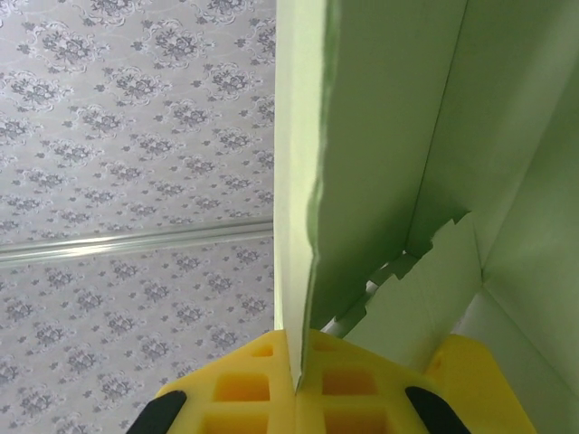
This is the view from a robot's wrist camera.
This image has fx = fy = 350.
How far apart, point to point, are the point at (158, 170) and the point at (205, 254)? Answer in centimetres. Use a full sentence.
The straight-line distance between the point at (158, 170) and the point at (205, 254) is 22.7 centimetres.
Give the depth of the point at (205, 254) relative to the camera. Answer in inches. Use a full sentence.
The distance between the lens and the point at (205, 254) is 30.7 inches.
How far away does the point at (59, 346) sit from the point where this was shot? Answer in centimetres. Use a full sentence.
The depth of the point at (59, 346) is 65.2 centimetres.
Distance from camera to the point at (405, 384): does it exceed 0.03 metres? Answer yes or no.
Yes
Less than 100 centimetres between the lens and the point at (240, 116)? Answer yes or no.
Yes
